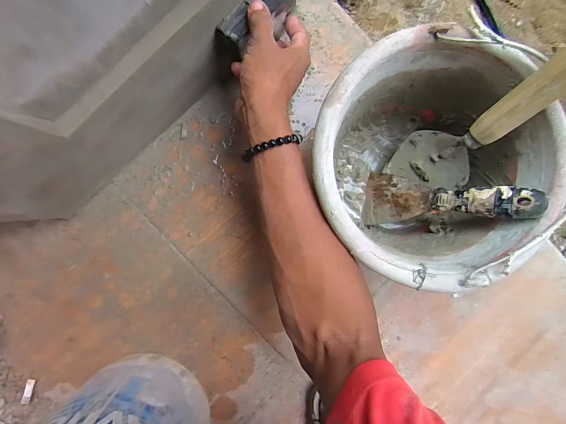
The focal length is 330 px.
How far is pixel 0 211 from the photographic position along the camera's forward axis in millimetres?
310

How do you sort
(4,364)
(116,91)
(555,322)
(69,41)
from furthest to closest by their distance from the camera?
(555,322) → (4,364) → (116,91) → (69,41)

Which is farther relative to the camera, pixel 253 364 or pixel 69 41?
pixel 253 364

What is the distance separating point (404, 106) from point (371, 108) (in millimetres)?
47

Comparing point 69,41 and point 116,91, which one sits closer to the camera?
point 69,41

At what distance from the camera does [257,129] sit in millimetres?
313

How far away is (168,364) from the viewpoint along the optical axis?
426mm

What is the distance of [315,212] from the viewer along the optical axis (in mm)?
308

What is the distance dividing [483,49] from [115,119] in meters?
0.371

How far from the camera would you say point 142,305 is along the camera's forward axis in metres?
0.441

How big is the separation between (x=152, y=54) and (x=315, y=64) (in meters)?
0.233

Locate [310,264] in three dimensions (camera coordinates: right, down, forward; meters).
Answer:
(0.025, 0.048, 0.300)

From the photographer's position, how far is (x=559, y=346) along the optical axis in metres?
0.482

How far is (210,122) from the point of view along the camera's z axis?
0.444 metres

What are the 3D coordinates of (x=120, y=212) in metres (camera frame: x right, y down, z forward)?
(-0.215, 0.000, 0.438)

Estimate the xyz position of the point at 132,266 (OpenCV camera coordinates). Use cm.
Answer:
(-20.1, 7.3, 44.1)

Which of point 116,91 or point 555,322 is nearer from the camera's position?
point 116,91

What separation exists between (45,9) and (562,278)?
0.656m

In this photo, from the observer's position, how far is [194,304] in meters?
0.445

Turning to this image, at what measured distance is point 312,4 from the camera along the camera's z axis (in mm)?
456

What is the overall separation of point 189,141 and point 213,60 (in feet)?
0.351

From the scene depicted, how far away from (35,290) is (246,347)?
0.935 feet

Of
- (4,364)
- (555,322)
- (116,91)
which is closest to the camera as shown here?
(116,91)
